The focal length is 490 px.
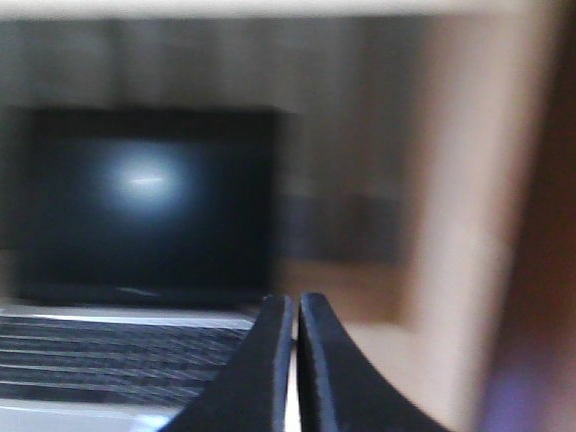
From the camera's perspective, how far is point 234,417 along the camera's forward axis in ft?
0.223

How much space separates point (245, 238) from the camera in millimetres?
519

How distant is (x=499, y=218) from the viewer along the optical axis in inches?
12.09

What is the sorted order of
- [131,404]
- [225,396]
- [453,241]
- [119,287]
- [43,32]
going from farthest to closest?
[43,32], [119,287], [131,404], [453,241], [225,396]

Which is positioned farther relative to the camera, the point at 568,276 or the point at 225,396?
the point at 568,276

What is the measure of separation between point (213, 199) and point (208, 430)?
0.463m

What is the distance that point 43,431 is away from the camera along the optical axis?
0.361m

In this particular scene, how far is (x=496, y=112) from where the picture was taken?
270 mm

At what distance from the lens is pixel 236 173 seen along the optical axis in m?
0.520

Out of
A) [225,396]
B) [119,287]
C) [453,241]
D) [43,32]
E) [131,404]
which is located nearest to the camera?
[225,396]

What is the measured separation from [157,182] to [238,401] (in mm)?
476

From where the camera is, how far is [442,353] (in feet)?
1.110

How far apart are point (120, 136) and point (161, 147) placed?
47mm

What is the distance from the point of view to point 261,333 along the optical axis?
0.311ft

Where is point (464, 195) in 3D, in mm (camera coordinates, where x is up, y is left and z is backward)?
(12, -105, -295)

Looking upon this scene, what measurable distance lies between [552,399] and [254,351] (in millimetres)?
419

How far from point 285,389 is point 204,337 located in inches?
15.74

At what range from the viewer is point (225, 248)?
51.9 cm

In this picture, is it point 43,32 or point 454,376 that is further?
point 43,32

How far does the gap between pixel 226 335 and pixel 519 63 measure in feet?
1.084

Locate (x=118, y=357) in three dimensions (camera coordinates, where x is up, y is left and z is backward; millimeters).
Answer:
(-122, 146, -435)

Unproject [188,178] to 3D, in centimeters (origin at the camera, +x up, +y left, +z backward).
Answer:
(3.9, 10.4, -52.3)
